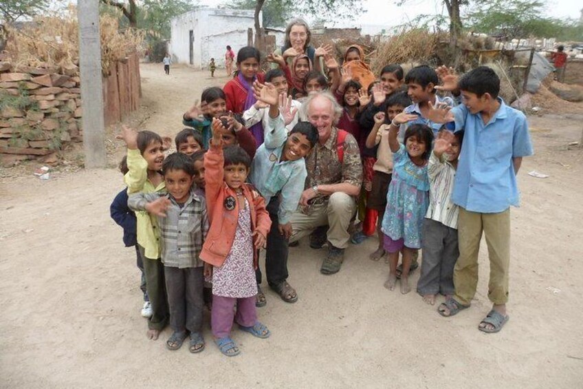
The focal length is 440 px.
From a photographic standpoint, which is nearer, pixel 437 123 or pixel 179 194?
pixel 179 194

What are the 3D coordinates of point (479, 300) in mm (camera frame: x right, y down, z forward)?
(1428, 804, 3338)

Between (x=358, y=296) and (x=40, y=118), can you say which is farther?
(x=40, y=118)

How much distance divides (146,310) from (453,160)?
2.39m

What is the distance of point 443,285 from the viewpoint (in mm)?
3354

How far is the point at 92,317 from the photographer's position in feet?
10.1

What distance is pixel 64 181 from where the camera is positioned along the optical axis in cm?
667

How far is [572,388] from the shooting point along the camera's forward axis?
2.49 metres

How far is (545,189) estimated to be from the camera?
6266mm

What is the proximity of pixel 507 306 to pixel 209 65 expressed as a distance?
23.7 m

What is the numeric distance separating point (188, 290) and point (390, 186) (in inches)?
67.1

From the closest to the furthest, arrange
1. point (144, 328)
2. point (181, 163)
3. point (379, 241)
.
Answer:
point (181, 163) < point (144, 328) < point (379, 241)

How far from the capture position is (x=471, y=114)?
9.41 ft

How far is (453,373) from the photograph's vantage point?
103 inches

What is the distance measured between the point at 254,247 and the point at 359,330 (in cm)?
95

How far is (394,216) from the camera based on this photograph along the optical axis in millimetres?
3355

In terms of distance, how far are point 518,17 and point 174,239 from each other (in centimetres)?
2974

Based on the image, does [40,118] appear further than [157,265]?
Yes

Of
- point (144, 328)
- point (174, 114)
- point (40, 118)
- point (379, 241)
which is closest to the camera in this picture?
point (144, 328)

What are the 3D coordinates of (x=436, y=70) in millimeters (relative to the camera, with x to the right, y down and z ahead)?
(1015, -864, 3066)

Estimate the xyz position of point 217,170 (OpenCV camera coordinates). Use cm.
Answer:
(-41, -13, 245)

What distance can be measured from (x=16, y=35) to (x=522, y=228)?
8.47m

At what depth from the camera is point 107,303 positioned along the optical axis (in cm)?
325
